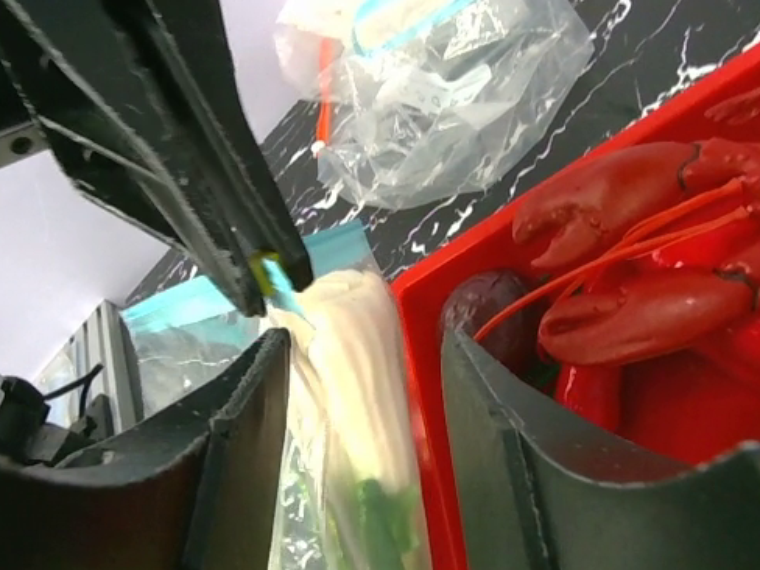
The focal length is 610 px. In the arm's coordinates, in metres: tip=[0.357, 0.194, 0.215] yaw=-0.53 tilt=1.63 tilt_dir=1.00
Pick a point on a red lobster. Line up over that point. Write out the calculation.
Red lobster: at (710, 248)
Spot straight below the gripper: (642, 561)
Offset right in the picture ≈ 0.080 m
Offset up in the picture ≈ 0.076 m
Picture right, in the arm's axes = (cos(yaw), sin(yaw)) = (cos(-0.53), sin(-0.53)) = (0.863, -0.506)
Picture up, in the arm's axes = (-sin(yaw), cos(yaw)) = (0.506, 0.863)
Move = offset right · picture right + offset up · picture up = 0.080 · (0.863, -0.506) + 0.076 · (0.506, 0.863) = (0.107, 0.025) m
New position = tip + move = (0.357, 0.194) + (0.107, 0.025) = (0.464, 0.219) m
Length of the move = √(0.107² + 0.025²) = 0.110 m
Lined up already (within 0.02 m)? 0.110 ≥ 0.02, so no
